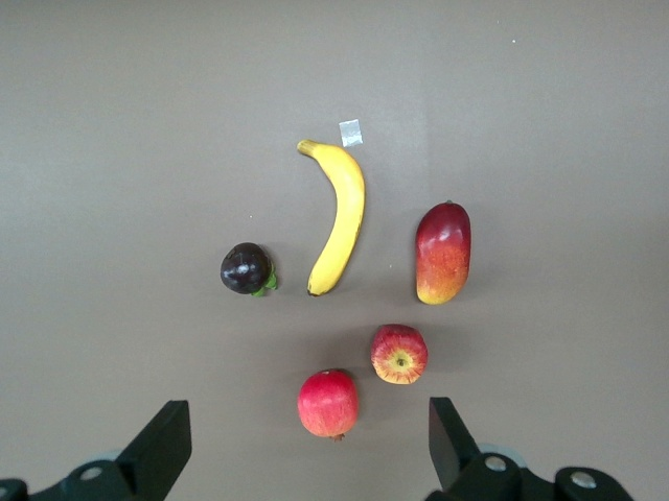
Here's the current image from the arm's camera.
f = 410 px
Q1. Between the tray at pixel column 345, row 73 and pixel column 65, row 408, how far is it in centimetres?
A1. I can't find the tray in this picture.

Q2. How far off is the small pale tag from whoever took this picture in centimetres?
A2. Looks like 49.5 centimeters.

